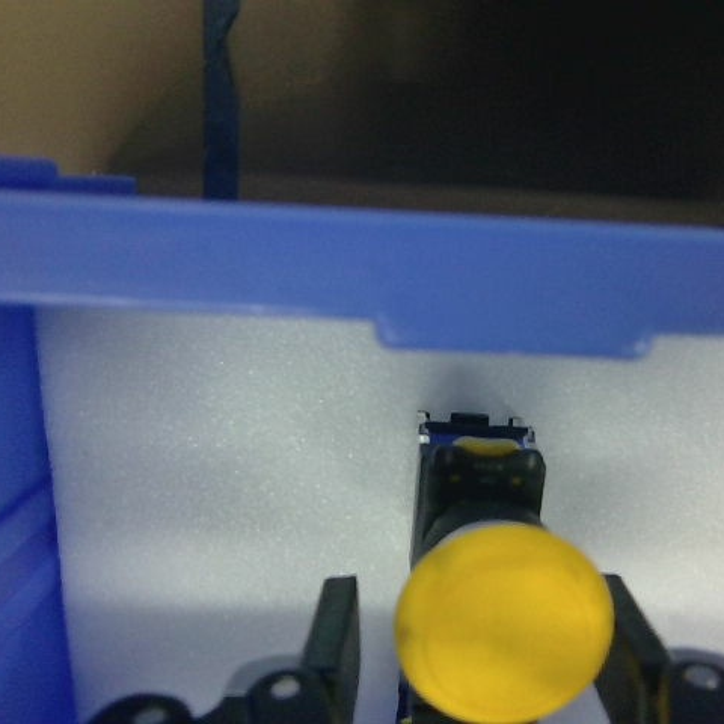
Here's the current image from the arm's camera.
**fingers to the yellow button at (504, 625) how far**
~0.038 m

